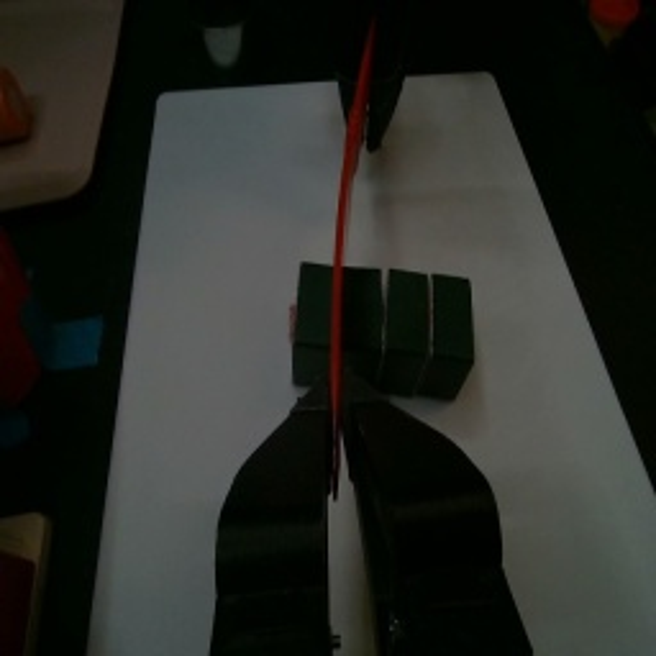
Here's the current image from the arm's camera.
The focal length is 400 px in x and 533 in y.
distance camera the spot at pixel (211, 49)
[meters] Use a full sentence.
The spot at pixel (211, 49) lies at roughly 0.30 m from the camera.

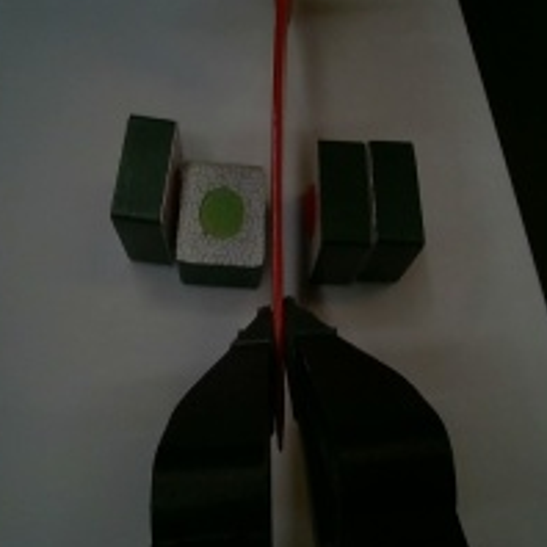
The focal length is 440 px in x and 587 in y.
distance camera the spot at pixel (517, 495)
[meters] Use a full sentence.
The spot at pixel (517, 495) lies at roughly 0.19 m from the camera.

